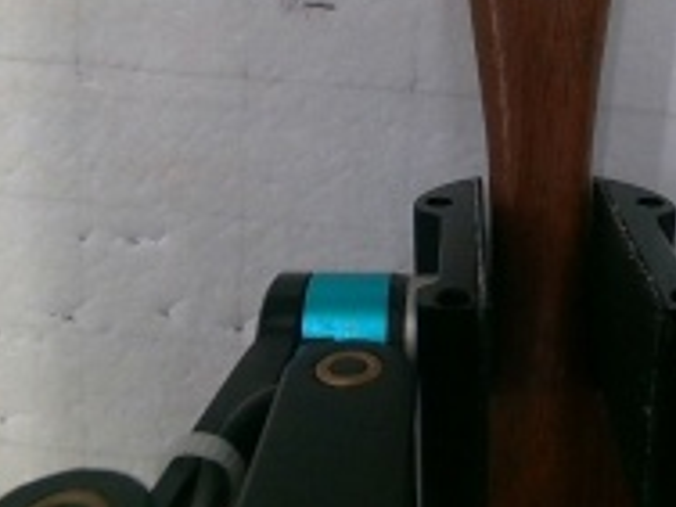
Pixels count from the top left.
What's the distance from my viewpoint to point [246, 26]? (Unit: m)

~0.108 metres

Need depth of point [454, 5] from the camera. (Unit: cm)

~10.1 centimetres

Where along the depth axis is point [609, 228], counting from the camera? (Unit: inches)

~3.1 inches

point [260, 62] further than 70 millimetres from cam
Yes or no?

yes

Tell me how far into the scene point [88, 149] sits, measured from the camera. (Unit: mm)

~117 millimetres

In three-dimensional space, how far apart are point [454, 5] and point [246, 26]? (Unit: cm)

~2.8 centimetres

